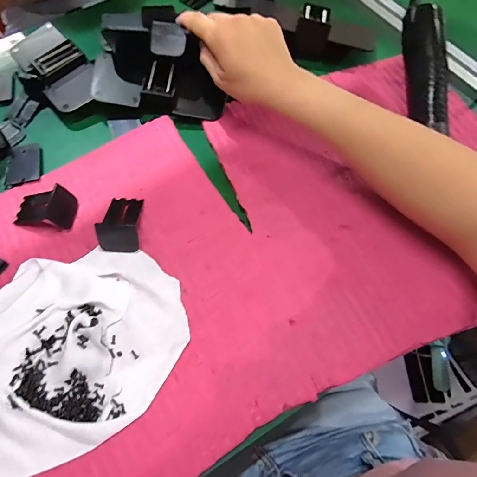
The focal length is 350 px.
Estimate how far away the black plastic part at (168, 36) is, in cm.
38.3
